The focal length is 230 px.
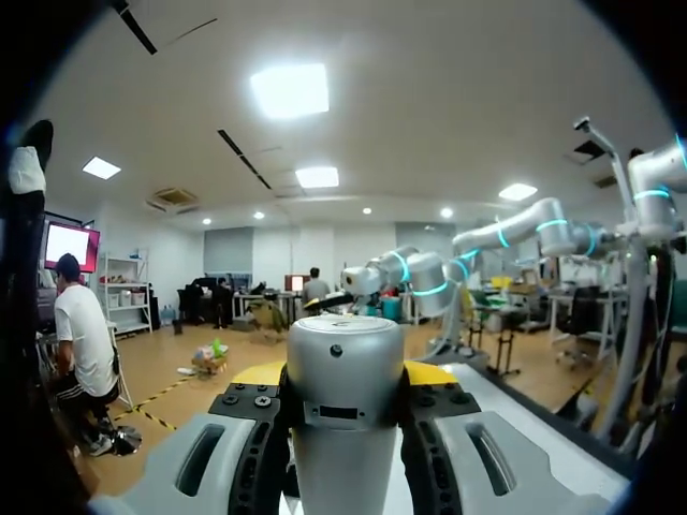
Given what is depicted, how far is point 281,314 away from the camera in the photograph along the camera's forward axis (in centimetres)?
365.2

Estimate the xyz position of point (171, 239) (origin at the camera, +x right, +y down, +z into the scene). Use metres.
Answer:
(-4.183, -0.605, 4.127)

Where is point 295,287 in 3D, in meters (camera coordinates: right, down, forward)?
(-1.151, 0.466, 4.804)

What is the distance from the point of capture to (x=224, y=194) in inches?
136.88

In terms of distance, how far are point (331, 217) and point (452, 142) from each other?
323.0 centimetres

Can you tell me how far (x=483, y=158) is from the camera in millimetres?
2430

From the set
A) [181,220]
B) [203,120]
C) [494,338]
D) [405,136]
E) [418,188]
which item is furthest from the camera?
[181,220]

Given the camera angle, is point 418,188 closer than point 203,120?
No

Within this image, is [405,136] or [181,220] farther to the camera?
[181,220]

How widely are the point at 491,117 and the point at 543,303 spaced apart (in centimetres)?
368.2

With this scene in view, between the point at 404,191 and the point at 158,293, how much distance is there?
550.3cm

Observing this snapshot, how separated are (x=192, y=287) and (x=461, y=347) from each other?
5.421 meters

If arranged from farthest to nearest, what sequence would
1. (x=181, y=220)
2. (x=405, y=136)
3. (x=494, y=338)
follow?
(x=181, y=220), (x=494, y=338), (x=405, y=136)

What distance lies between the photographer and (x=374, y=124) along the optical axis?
2046 millimetres

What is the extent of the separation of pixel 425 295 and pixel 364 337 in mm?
556

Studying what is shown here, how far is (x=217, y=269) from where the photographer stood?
500.8 cm

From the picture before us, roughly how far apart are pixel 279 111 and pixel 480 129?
2076mm

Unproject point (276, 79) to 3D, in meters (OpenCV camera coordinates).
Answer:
(-0.556, -1.422, 1.241)

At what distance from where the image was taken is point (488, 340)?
9.694 feet

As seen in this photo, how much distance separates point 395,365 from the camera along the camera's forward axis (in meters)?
0.079

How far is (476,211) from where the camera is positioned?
14.700 feet

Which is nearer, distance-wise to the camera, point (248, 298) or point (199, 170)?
point (199, 170)

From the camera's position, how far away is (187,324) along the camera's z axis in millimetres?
4236
